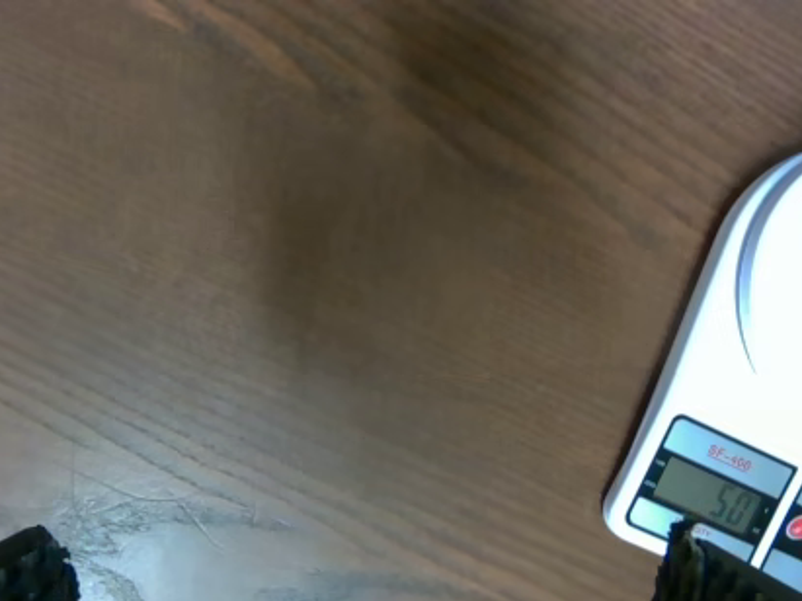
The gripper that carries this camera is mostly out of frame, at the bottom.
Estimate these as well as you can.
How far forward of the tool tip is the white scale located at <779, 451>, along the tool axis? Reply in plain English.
Measured along the approach axis, the fingertips are short of the white scale located at <779, 451> by 0.166 meters.
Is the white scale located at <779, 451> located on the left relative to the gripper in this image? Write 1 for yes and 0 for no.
0
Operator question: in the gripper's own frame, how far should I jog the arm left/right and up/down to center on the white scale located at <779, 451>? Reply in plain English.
To center the white scale located at <779, 451> on the tool axis, the gripper moves 0.187 meters to the right and 0.094 meters down.
